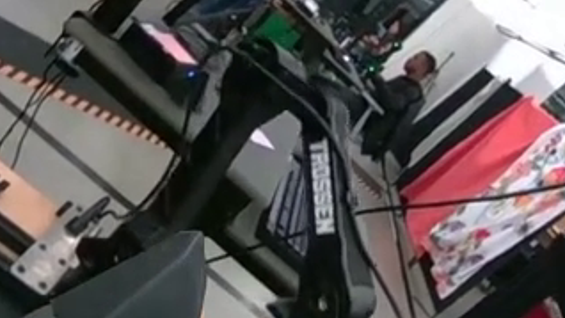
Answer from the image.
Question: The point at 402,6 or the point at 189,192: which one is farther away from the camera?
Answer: The point at 402,6

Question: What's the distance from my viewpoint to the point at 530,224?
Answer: Around 408 cm

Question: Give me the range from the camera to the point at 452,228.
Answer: Around 455 cm

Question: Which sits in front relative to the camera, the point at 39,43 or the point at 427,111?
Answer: The point at 39,43

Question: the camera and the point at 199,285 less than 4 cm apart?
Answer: No

